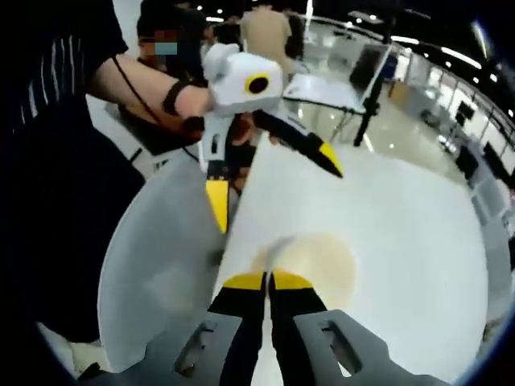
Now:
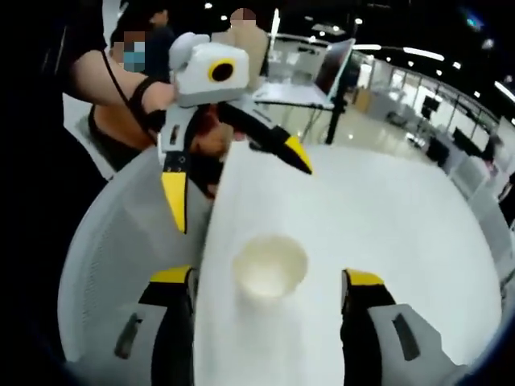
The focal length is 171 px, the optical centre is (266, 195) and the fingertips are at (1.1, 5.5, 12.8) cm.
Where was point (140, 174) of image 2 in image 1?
[176, 175]
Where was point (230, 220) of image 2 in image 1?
[257, 216]
